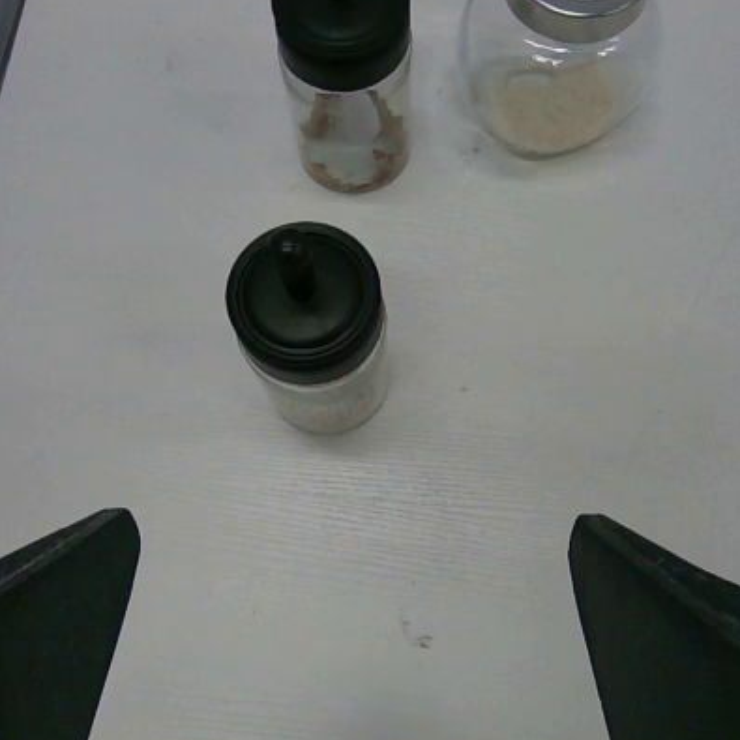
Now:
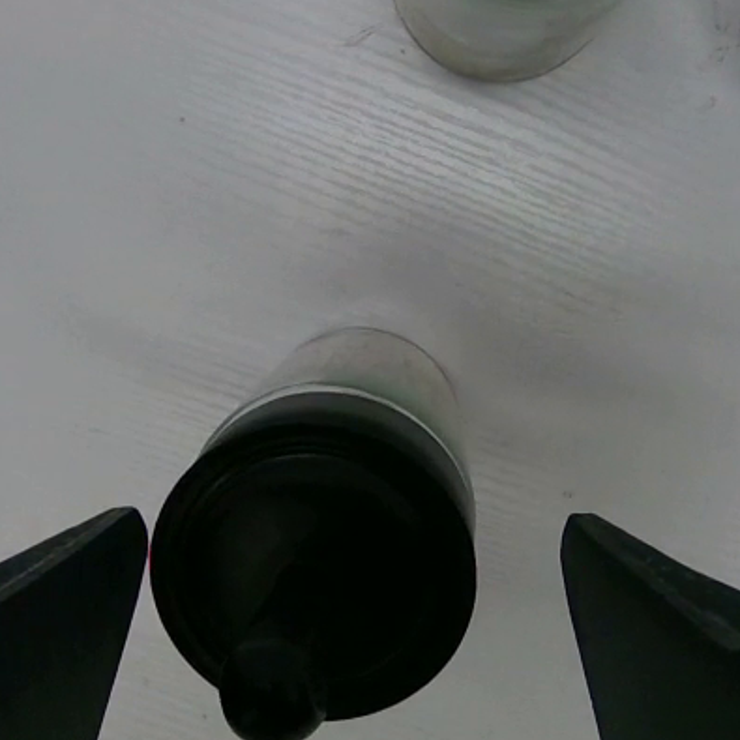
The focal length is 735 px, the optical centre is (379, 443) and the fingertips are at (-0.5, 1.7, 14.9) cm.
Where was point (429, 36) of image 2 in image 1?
[324, 177]
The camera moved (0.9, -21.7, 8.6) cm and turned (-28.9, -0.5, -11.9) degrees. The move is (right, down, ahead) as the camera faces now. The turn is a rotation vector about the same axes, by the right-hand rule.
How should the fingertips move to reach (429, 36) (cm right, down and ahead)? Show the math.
Match in image 1: (324, 177)
Lens distortion: small
With the camera's turn undone = (324, 177) rotated by (28.9, 0.5, 11.9) degrees = (439, -402)
Parallax in y = -402 − 36 = -438 px
Pixels from centre = -402 − 443 = -845 px
Depth = (focal length × move down − pixels from centre × move ahead) ÷ parallax = (735 × (-21.7) − (-845) × 8.6) ÷ (-438) = (-15949.5 − (-7267)) ÷ (-438) = -8682.5 ÷ (-438) = 19.8 cm
Right of the camera = (x − centre x) × depth ÷ focal length = (429 − 379) × 19.8 ÷ 735 = 1.3 cm
Down from the camera = (y − centre y) × depth ÷ focal length = (36 − 443) × 19.8 ÷ 735 = -11.0 cm
Offset = (right, down, depth) − fingertips = (1.3, -11.0, 19.8) − (-0.5, 1.7, 14.9) = (1.8, -12.7, 4.9) cm
Is that point where the fingertips would close? no
